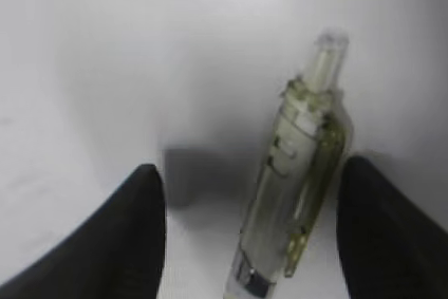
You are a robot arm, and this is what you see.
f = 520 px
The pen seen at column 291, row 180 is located 0.6 inches from the end effector's fingertips.
